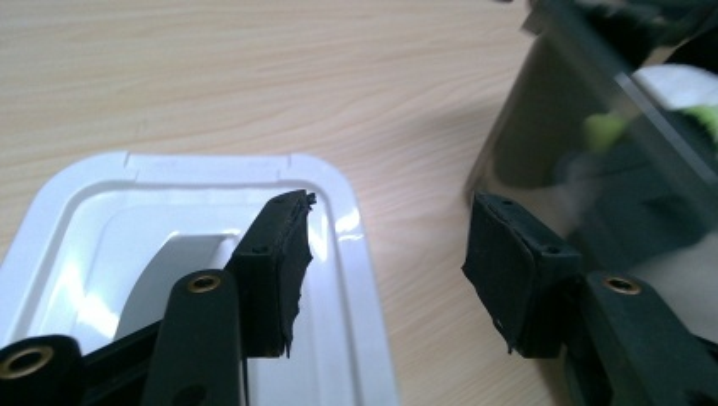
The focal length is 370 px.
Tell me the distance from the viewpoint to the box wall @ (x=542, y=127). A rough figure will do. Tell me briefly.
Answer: 179mm from the camera.
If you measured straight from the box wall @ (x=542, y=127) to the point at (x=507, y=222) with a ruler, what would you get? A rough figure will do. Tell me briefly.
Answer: I'd say 118mm.
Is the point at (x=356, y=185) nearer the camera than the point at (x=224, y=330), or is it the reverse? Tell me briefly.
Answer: Pretty sure it's the point at (x=224, y=330).
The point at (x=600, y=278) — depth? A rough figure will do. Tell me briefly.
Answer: The point at (x=600, y=278) sits about 68mm away.
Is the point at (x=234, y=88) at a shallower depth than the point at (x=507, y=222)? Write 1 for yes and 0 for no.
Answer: 0
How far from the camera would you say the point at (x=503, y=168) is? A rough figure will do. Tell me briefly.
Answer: Maybe 211mm.
